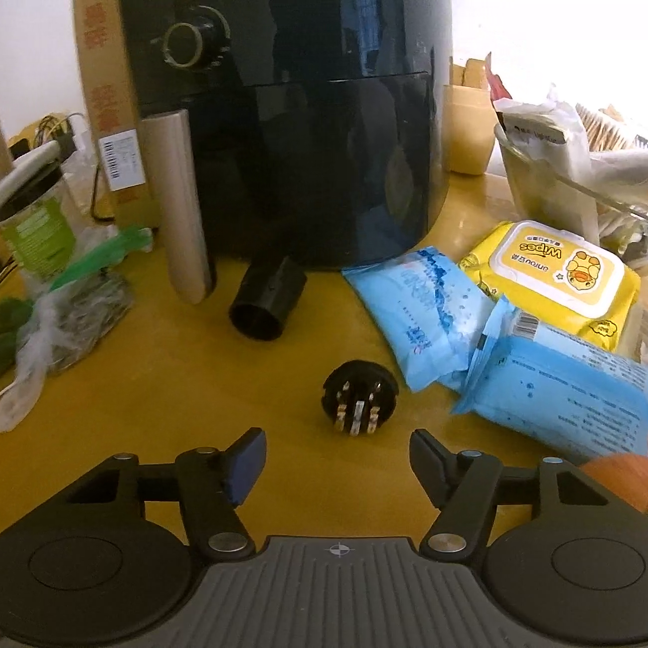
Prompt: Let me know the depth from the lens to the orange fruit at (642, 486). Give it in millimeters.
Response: That's 105 mm.

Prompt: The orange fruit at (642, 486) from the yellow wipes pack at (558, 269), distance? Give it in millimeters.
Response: Approximately 165 mm.

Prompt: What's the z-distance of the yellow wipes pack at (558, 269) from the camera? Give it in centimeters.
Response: 22.4 cm.

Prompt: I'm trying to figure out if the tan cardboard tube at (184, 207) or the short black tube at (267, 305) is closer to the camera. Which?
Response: The tan cardboard tube is closer.

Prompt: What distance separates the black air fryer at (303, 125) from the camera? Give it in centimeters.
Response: Close to 19.8 cm.

